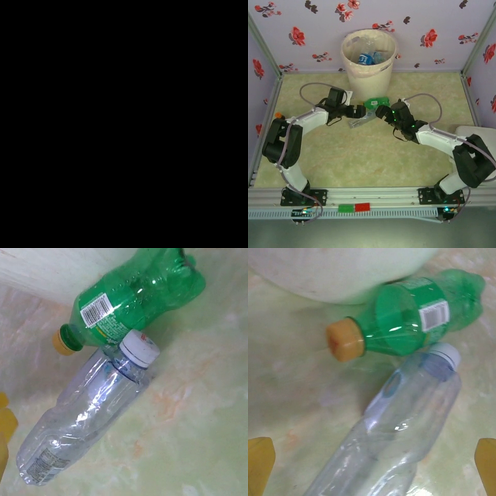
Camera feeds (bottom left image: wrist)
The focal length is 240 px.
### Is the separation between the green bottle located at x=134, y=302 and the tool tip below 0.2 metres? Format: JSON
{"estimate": true}

